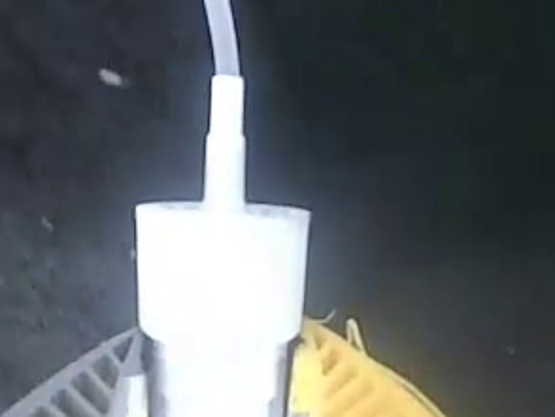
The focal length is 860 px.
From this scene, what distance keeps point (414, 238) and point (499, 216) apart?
1.5 centimetres

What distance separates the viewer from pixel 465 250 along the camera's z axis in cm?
14.9

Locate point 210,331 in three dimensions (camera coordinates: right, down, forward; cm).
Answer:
(-0.9, 1.7, 11.7)

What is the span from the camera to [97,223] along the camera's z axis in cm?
14.6

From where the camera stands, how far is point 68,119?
14.0 cm

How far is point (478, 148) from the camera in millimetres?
142

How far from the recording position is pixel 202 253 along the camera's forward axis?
11.5 centimetres

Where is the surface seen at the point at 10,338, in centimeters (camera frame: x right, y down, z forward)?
(-4.9, 2.4, 15.5)

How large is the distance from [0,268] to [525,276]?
92 mm

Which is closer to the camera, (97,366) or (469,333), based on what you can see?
(97,366)

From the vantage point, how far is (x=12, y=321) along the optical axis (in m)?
0.154

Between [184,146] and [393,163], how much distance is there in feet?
0.114

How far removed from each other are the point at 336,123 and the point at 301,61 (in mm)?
12

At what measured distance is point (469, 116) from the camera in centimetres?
14.0

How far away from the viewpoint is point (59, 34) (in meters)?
0.135

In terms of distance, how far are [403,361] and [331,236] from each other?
0.029 meters

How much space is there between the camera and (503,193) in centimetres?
14.5

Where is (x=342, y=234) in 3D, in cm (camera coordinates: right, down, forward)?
(1.1, 0.5, 14.8)
